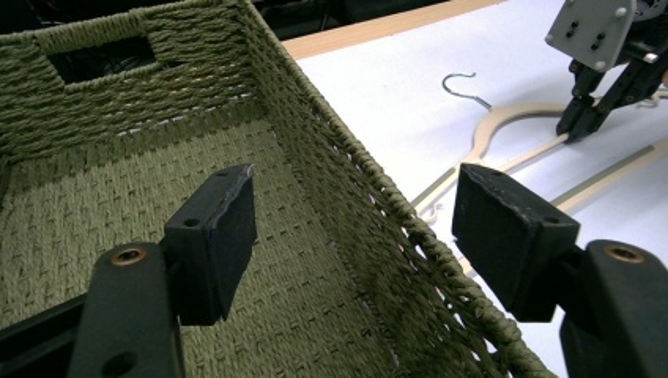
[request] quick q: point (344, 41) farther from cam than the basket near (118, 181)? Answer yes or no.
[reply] Yes.
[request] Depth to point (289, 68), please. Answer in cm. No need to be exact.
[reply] That's 24 cm.
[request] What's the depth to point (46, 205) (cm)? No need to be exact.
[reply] Depth: 30 cm.
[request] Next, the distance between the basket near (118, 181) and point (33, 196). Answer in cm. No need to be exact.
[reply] I'd say 7 cm.
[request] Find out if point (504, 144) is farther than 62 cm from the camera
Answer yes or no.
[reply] No.
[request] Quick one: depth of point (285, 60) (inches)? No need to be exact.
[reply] That's 9 in.
